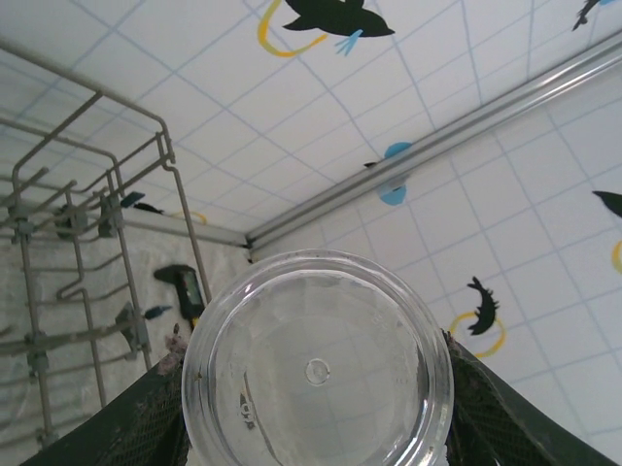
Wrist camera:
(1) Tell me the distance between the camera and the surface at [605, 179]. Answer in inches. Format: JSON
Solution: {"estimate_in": 20}
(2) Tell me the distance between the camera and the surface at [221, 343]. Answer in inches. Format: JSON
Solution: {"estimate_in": 4}
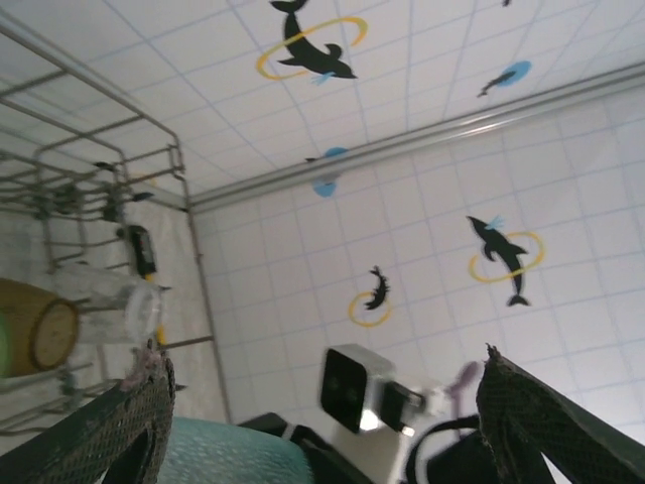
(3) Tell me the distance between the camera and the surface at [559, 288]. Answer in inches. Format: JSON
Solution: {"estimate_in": 28}
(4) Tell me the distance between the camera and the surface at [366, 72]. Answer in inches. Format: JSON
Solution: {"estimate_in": 20}
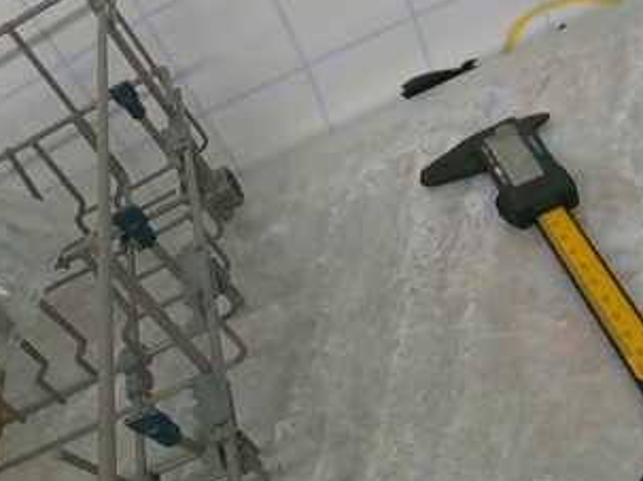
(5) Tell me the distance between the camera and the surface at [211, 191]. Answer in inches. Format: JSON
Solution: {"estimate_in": 19}
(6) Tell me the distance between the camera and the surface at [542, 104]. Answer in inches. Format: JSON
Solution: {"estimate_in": 19}
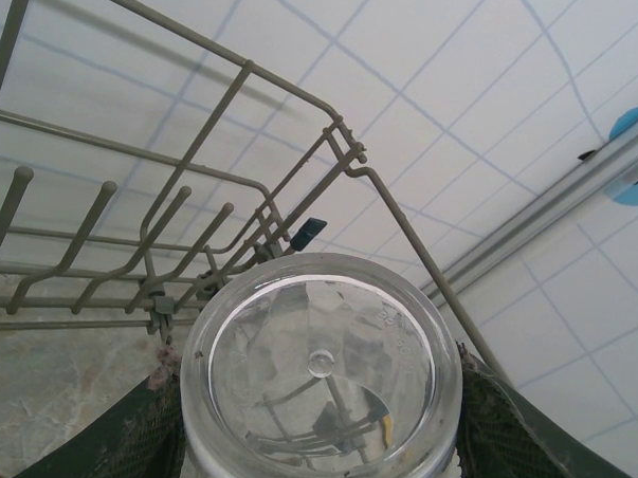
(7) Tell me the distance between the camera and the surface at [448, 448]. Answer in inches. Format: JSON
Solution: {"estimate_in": 3}
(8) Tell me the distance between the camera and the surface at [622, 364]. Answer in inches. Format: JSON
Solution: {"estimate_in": 17}
